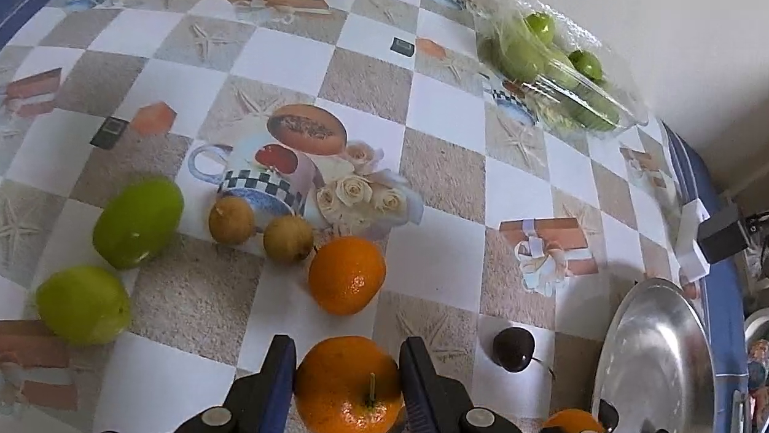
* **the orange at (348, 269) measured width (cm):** 4.0
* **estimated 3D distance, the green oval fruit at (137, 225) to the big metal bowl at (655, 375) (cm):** 41.0
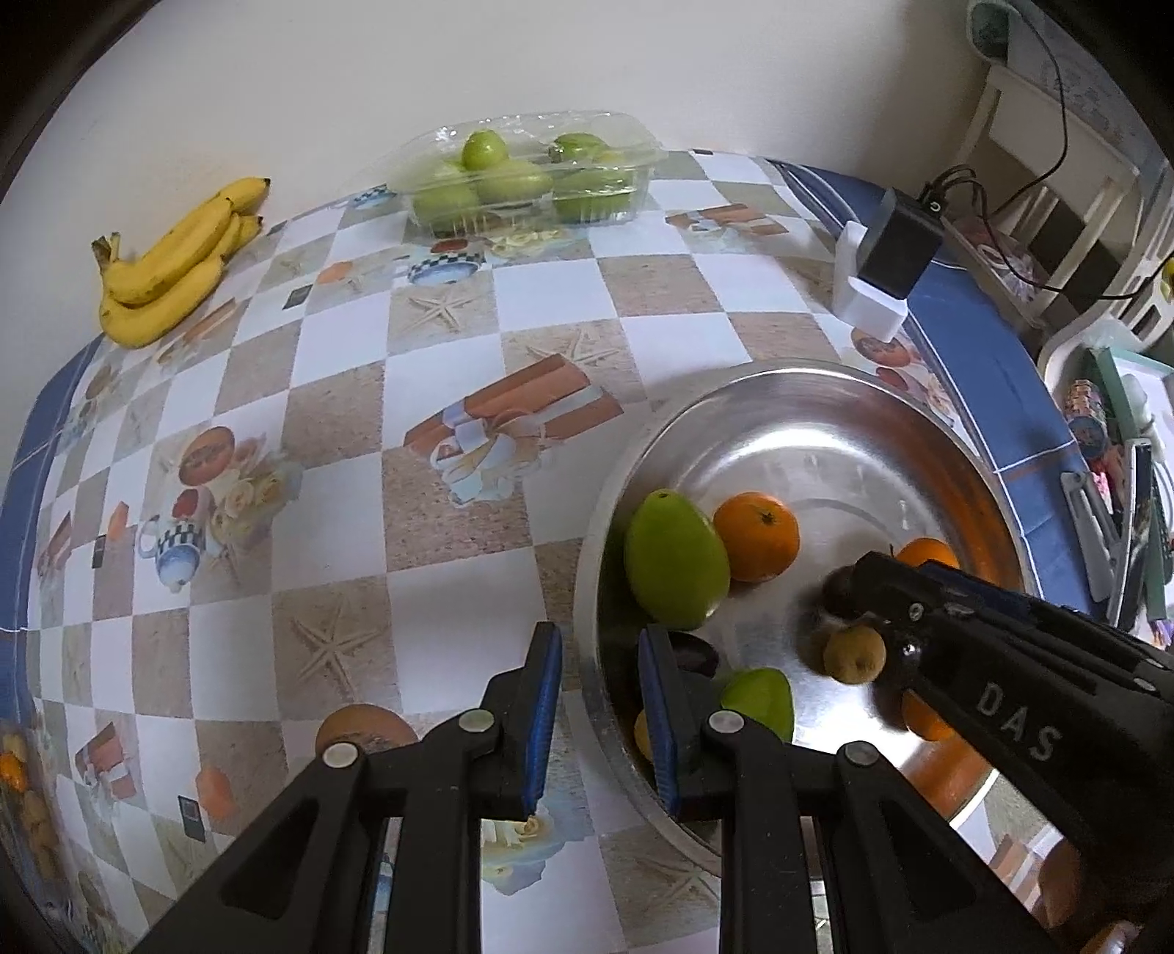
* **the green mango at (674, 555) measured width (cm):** 4.2
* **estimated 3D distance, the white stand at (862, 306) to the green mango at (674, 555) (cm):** 22.9
